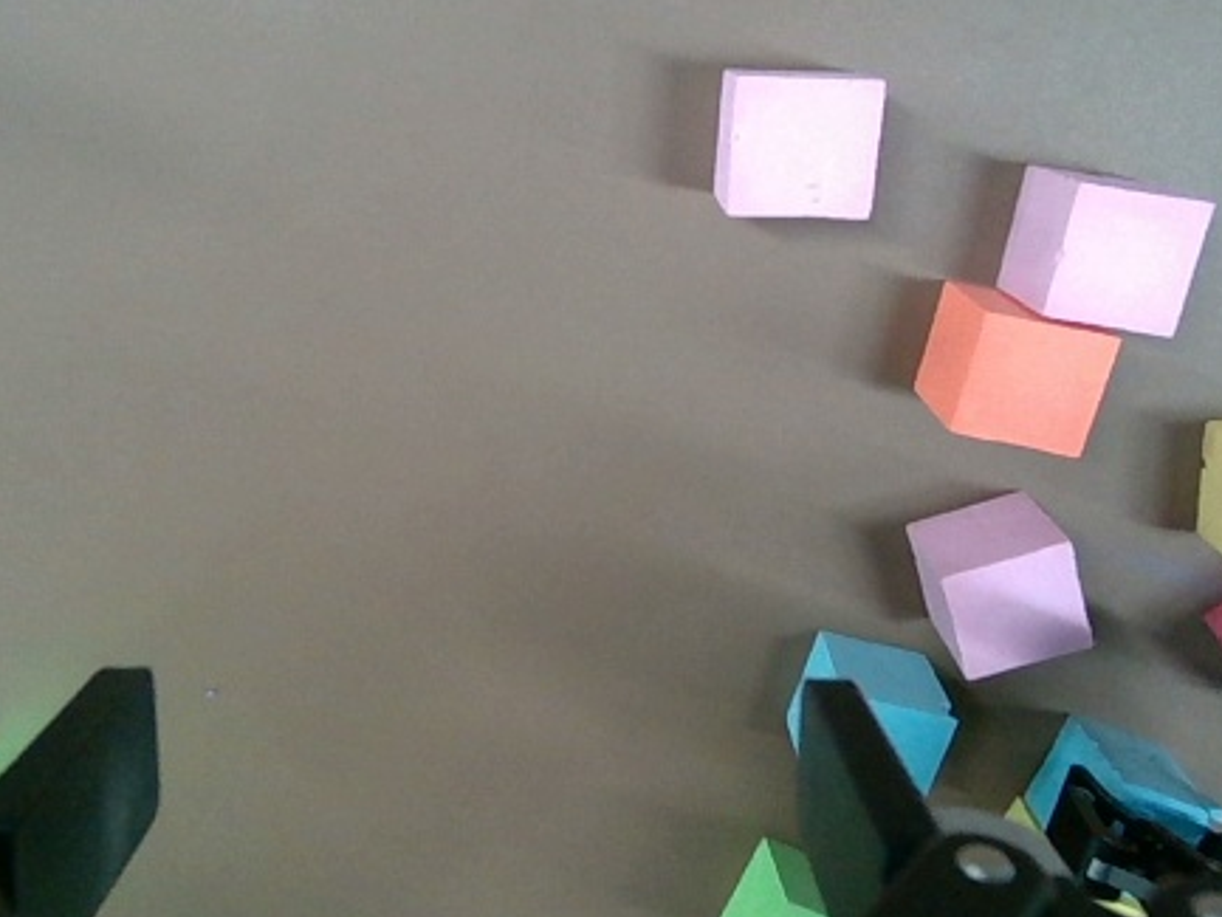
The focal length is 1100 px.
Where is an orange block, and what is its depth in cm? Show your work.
Pixel: (1020, 379)
Endpoints: (928, 345), (1099, 402)
Span in pixels = sqrt((1099 - 928)^2 + (402 - 345)^2) = 180 px
True span ≈ 8.0 cm
Distance from the camera = focal length * true span / span in pixels = 1100 * 8.0 / 180 = 48.9 cm
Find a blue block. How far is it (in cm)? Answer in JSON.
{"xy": [898, 684], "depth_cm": 56.5}
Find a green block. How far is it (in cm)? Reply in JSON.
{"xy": [774, 915], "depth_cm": 58.5}
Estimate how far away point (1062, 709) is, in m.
0.604
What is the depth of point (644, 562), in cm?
59.2
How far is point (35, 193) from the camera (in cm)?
55.3
